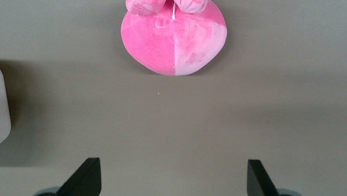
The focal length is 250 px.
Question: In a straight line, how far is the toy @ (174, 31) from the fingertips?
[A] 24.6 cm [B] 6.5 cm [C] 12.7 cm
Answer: [A]

